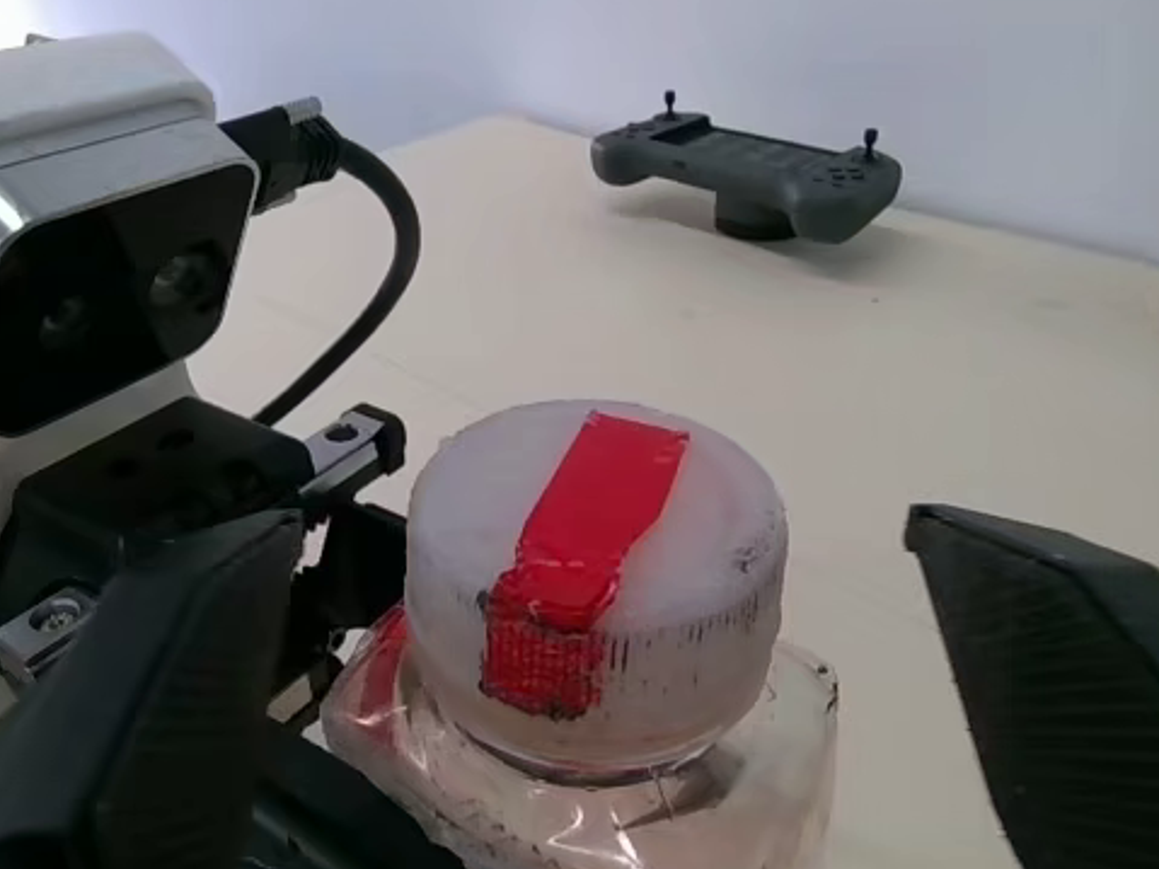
1. Could you tell me the width of the cap?
A) 3.6 cm B) 2.5 cm C) 5.2 cm
A)
2. Roughly how far is the cap at <601, 541> from the bottle at <584, 703> in the actual scene?
1.5 cm
